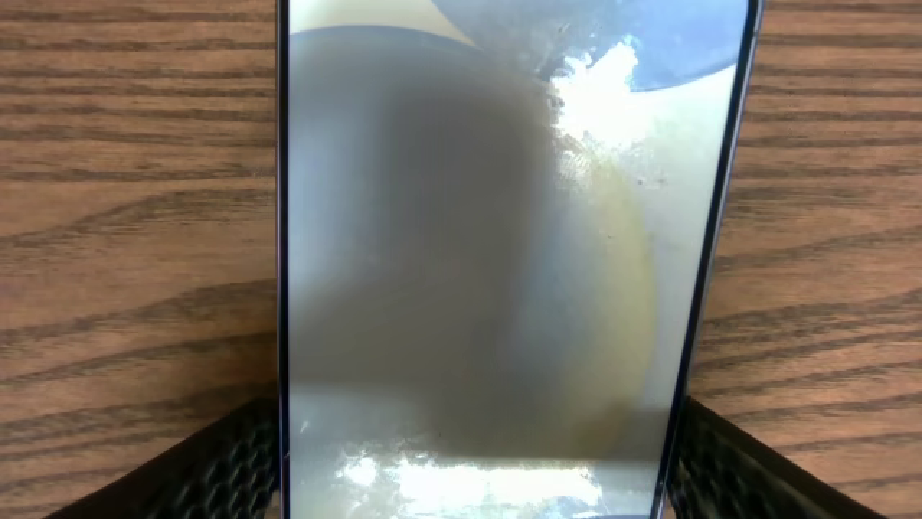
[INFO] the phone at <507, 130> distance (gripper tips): 0.06 m
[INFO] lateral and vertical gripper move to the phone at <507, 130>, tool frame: 0.01 m to the right and 0.06 m up
